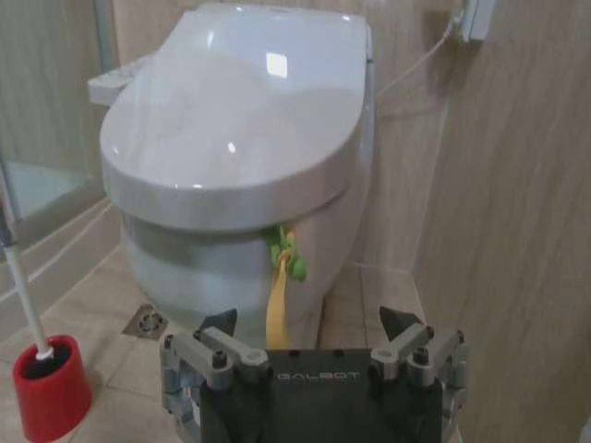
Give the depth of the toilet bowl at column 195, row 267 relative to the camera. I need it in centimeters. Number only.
32
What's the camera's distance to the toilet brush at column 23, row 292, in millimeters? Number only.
530
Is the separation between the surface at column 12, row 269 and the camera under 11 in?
No
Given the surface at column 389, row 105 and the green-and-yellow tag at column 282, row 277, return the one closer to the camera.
green-and-yellow tag at column 282, row 277
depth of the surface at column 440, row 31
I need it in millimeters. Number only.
819
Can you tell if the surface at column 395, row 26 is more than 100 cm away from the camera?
No
